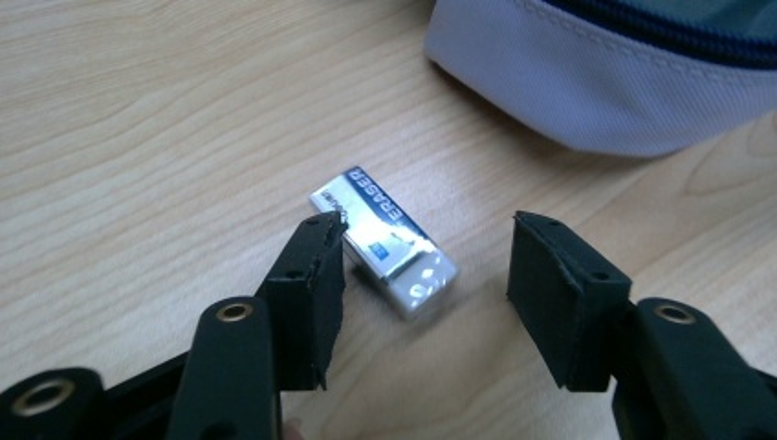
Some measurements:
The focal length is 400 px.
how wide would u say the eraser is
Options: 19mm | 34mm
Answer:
19mm
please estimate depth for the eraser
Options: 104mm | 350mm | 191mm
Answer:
104mm
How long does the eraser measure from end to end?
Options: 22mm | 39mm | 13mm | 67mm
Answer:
39mm
